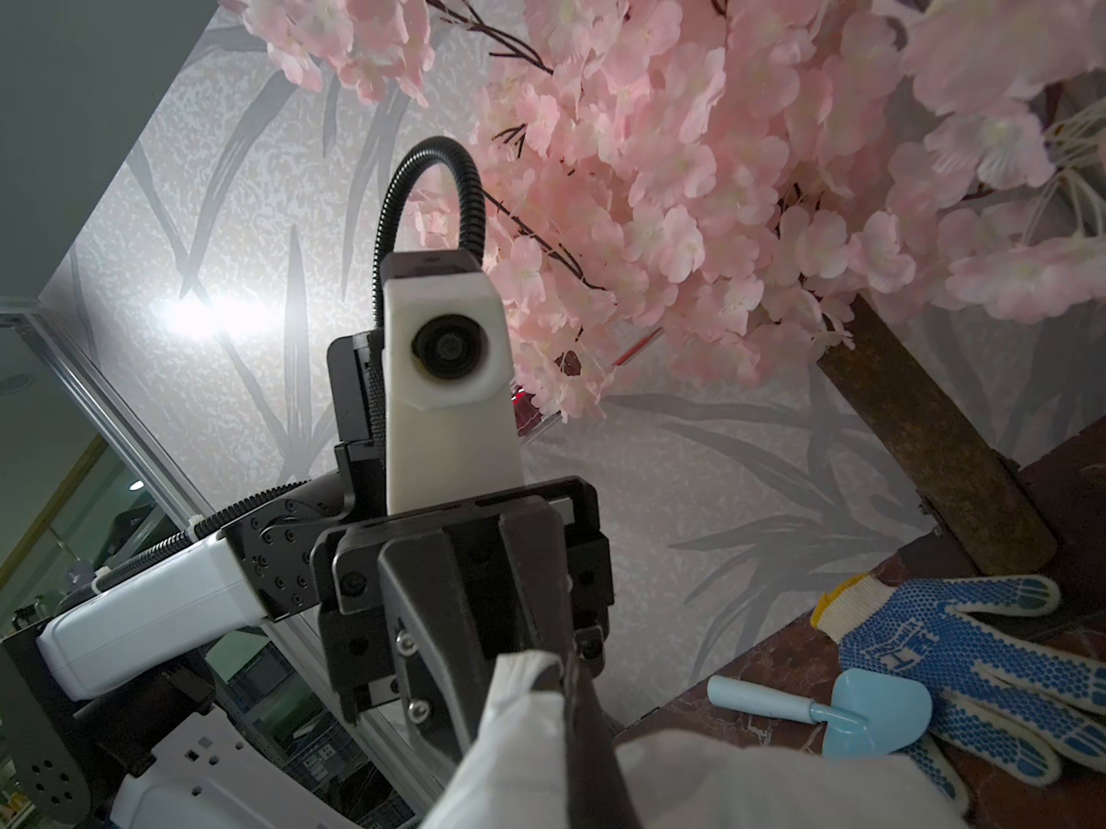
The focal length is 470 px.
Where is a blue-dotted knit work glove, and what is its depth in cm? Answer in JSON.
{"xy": [1008, 686], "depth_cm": 30.3}
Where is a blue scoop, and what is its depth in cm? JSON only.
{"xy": [878, 712], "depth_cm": 34.0}
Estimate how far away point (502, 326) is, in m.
0.136
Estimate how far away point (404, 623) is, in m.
0.126
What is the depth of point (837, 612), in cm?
44.1
